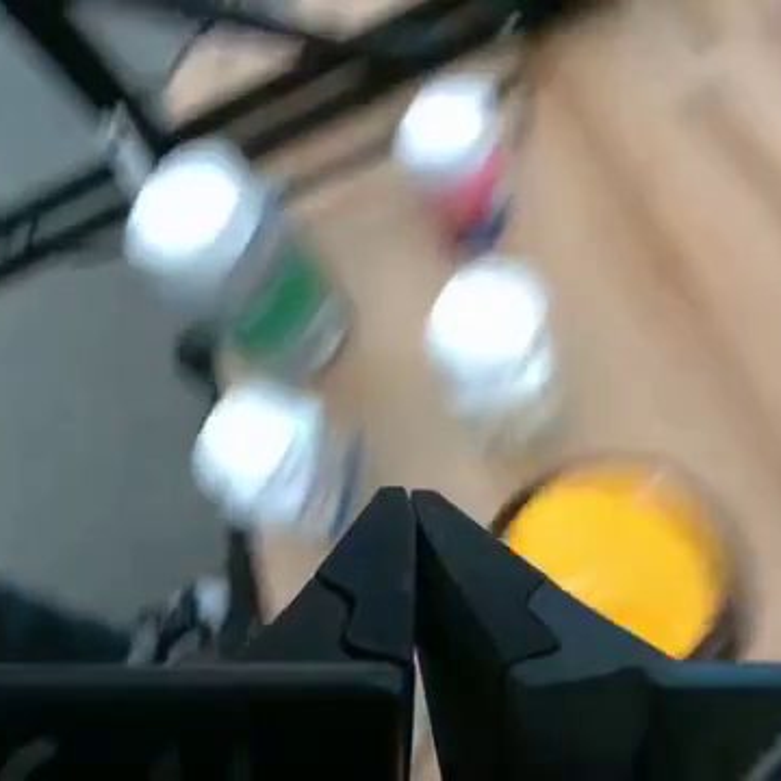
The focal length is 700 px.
Hey, how wide's the white cap located at (254, 456) in metres?
Answer:
Approx. 0.047 m
The white cap located at (254, 456) to the white-capped bottle located at (211, 241), how far in metres?
Answer:
Approx. 0.084 m
